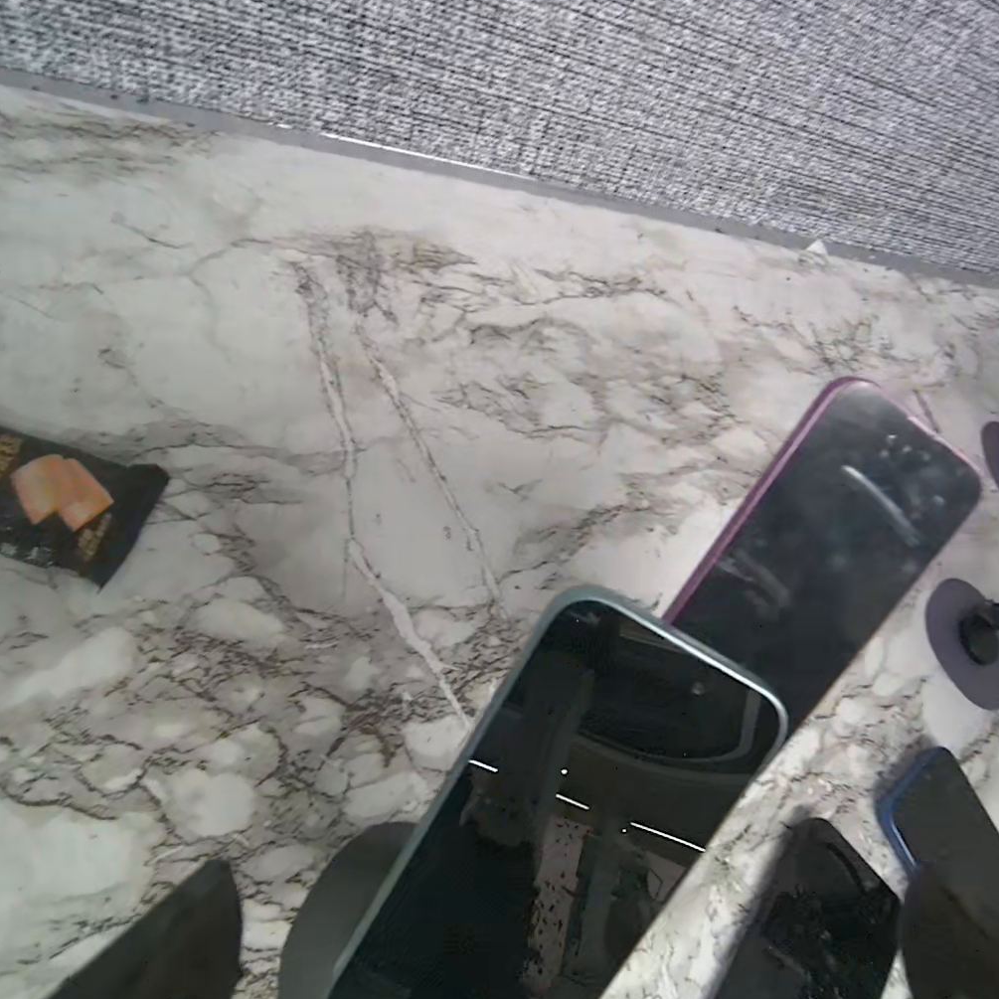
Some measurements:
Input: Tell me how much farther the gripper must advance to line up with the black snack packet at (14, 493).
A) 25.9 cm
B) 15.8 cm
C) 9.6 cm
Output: B
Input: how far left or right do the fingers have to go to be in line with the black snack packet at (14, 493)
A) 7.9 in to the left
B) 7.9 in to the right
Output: A
